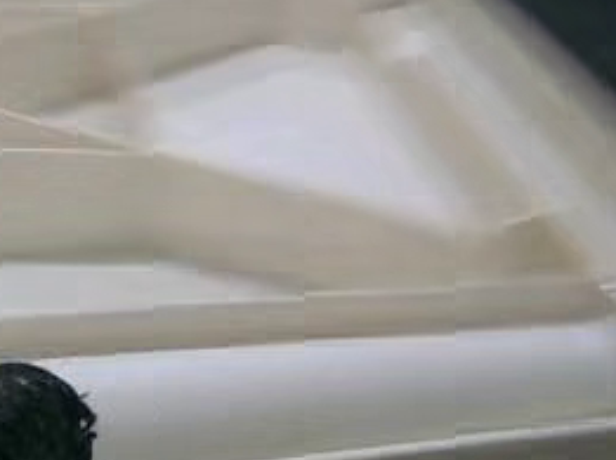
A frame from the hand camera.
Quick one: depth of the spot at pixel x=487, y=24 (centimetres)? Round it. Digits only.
43
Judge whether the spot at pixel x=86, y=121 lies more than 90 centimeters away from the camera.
No.
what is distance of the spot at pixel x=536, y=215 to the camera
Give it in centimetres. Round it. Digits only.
28
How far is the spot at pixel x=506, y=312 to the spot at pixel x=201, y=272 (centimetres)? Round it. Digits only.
9
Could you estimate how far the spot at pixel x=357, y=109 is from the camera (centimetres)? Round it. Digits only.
39
